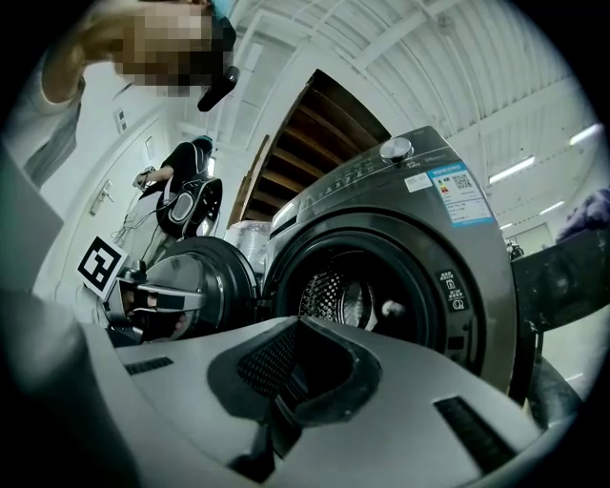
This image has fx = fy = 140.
[INFO] camera range to pixel column 241, row 249 (inches): 38.1
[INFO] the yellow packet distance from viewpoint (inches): No yellow packet visible
[INFO] the drum depth value (inches): 25.3
